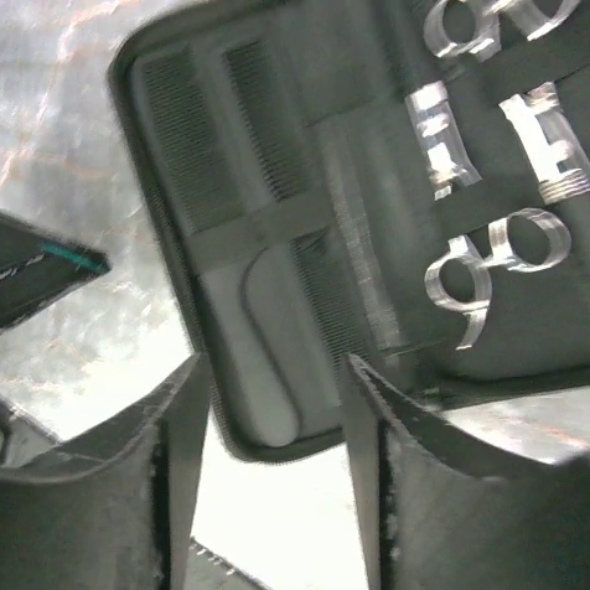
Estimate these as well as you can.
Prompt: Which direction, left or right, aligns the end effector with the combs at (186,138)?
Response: Left.

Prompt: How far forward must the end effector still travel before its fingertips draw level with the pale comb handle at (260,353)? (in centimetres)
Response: About 7.0 centimetres.

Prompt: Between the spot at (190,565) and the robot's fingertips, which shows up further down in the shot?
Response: The spot at (190,565).

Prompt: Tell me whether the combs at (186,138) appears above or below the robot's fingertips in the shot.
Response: Above.

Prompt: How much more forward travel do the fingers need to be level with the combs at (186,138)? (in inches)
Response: About 6.0 inches.

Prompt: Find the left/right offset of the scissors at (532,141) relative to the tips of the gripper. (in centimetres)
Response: 11.0 centimetres right.

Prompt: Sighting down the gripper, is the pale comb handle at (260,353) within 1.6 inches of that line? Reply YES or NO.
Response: NO.

